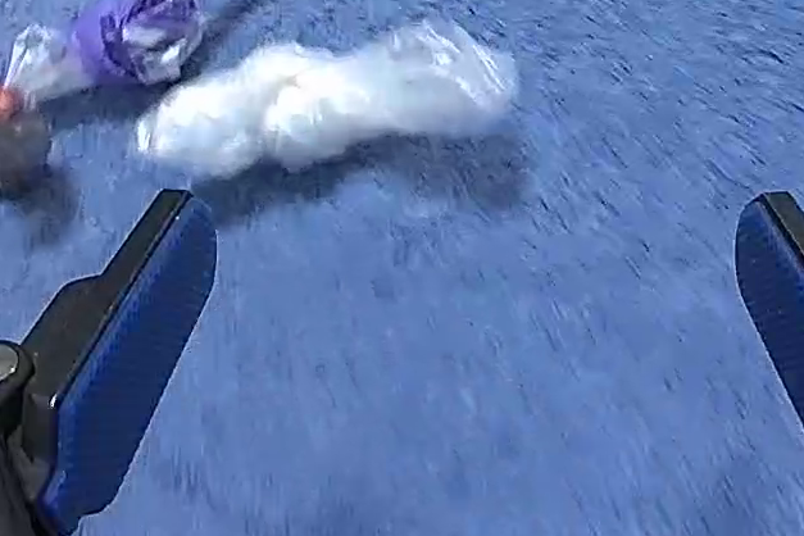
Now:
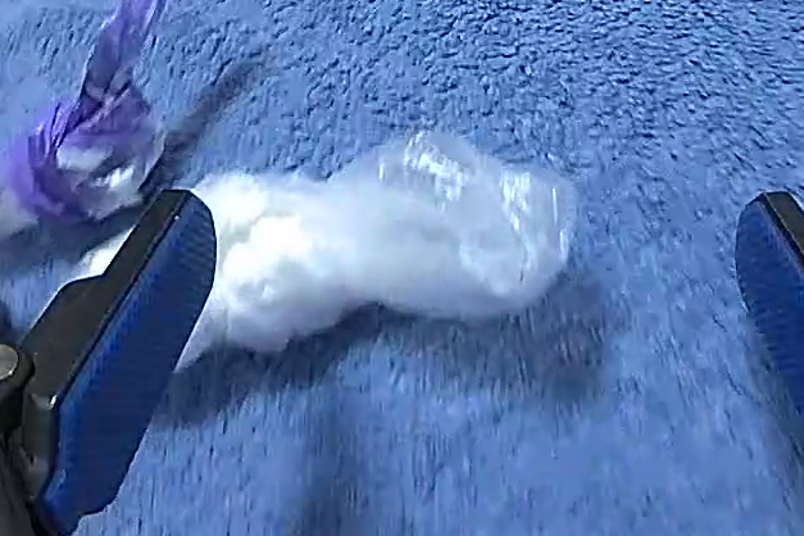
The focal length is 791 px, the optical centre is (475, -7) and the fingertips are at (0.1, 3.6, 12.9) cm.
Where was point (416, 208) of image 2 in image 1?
[423, 65]
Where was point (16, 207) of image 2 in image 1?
[78, 70]
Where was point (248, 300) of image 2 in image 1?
[293, 124]
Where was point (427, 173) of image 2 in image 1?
[433, 48]
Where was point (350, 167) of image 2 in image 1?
[364, 47]
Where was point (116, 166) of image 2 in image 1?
[168, 44]
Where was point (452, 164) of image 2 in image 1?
[447, 41]
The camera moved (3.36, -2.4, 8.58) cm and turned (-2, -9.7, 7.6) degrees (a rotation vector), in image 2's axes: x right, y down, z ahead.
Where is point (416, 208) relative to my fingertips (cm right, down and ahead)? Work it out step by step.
In image 1: (423, 65)
Lens distortion: small
Corrected for the turn = (423, 65) rotated by (2, 9.7, -7.6) degrees = (565, 35)
Disparity in y = 35 − 208 = -173 px
Pixels from centre = 35 − (-7) = 42 px
Depth = (focal length × move down − pixels from centre × move ahead) ÷ disparity = (791 × (-2.4) − 42 × 8.58) ÷ (-173) = (-1898.4 − 360.36) ÷ (-173) = -2258.76 ÷ (-173) = 13.1 cm
Right of the camera = (x − centre x) × depth ÷ focal length = (416 − 475) × 13.1 ÷ 791 = -1.0 cm
Down from the camera = (y − centre y) × depth ÷ focal length = (208 − (-7)) × 13.1 ÷ 791 = 3.6 cm
Offset = (right, down, depth) − fingertips = (-1.0, 3.6, 13.1) − (0.1, 3.6, 12.9) = (-1.1, 0.0, 0.2) cm
Is that point where the fingertips would close? yes
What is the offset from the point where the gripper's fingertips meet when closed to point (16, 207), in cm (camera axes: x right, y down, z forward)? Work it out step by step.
In image 1: (78, 70)
Lens distortion: too large to triangulate
Estimated depth ≈ 18.5 cm
Right of the camera ≈ -12.6 cm
Down from the camera ≈ 5.9 cm
Offset = (right, down, depth) − fingertips = (-12.6, 5.9, 18.5) − (0.1, 3.6, 12.9) = (-12.7, 2.3, 5.6) cm
Is that point where the fingertips would close? no
